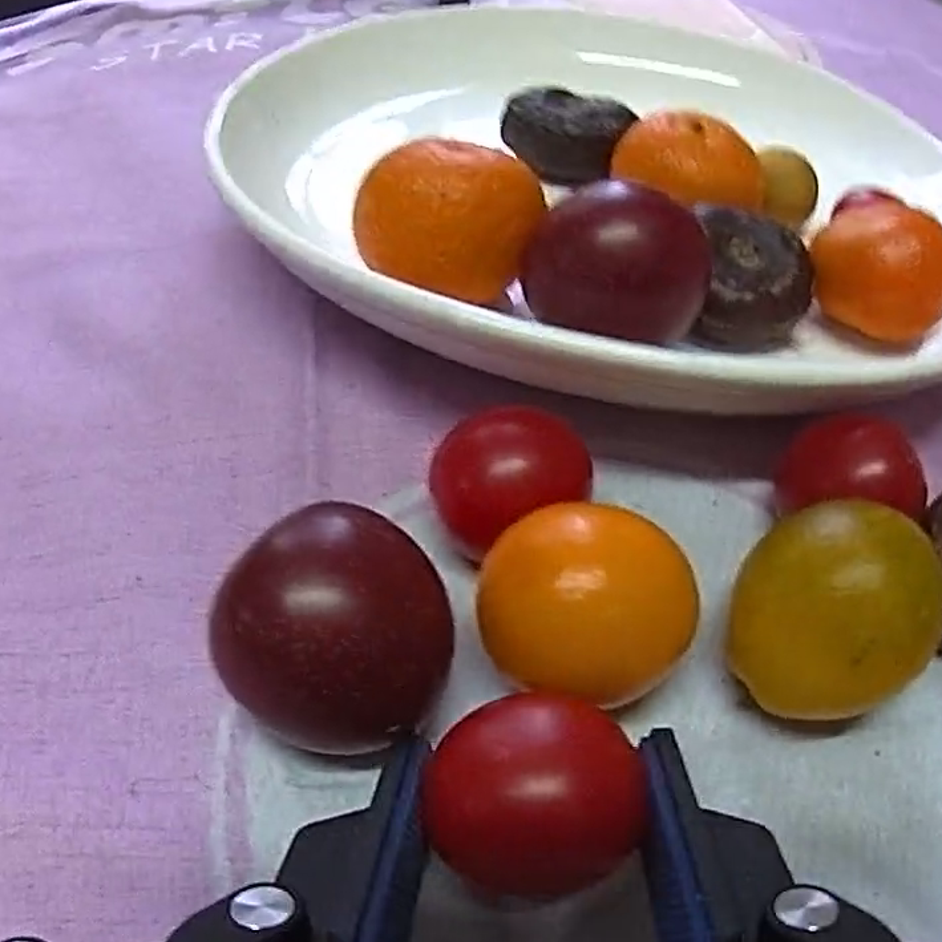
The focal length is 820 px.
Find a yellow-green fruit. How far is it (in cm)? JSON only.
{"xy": [835, 609], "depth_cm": 12.3}
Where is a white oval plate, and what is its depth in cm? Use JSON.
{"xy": [303, 138], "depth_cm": 23.5}
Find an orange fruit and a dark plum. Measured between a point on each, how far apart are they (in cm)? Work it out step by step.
Orange fruit: at (587, 603), depth ≈ 12.3 cm
Dark plum: at (330, 626), depth ≈ 11.3 cm
Offset in the image plane ≈ 3.7 cm
Depth offset = 12.3 − 11.3 = 1.0 cm
Straight-line distance = √(offset in the image plane² + depth offset²) = √(3.7² + 1.0²) = 3.8 cm
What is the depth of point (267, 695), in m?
0.114
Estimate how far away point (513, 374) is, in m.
0.165
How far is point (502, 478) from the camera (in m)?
0.145
